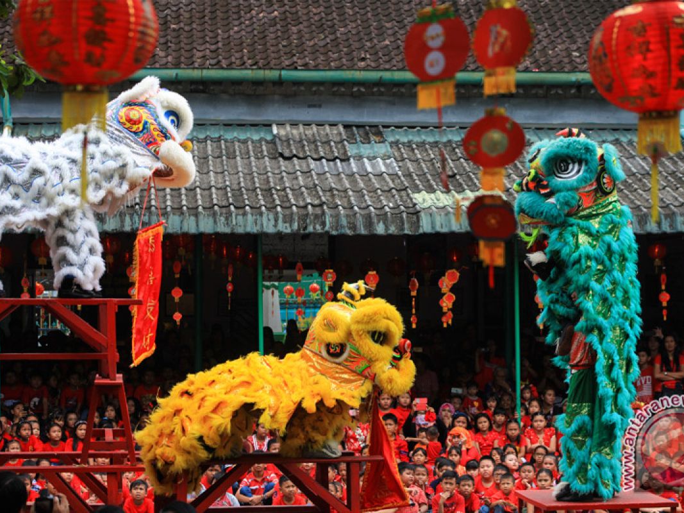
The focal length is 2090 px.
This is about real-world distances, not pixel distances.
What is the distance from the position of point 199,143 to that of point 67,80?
1437 centimetres

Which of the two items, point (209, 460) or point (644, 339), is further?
point (644, 339)

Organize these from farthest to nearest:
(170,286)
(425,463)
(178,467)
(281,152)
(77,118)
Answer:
1. (170,286)
2. (281,152)
3. (425,463)
4. (178,467)
5. (77,118)

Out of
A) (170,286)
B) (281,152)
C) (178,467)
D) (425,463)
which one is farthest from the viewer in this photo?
(170,286)

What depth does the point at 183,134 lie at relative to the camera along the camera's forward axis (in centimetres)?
1405

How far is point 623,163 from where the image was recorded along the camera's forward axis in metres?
22.6

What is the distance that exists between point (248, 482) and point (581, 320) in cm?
629

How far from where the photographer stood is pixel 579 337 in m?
12.0

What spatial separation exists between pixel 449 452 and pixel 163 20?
8635 mm

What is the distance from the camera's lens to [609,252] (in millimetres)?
12034

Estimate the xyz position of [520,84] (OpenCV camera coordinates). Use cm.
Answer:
(204, -197, 2388)

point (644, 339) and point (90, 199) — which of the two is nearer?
point (90, 199)

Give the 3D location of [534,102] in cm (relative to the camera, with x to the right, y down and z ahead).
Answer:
(222, -177, 2412)

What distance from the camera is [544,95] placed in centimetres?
2412

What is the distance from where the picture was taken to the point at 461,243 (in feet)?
85.2

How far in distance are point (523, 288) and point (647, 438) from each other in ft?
41.3

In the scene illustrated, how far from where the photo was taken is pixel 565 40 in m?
25.1

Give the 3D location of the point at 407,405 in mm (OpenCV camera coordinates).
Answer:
(634, 1446, 20297)

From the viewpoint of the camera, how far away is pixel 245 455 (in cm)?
1260

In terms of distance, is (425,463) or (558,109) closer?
(425,463)

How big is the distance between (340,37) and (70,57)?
16951 mm

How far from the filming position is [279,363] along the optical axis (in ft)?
42.5

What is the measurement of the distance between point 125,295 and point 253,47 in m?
3.74
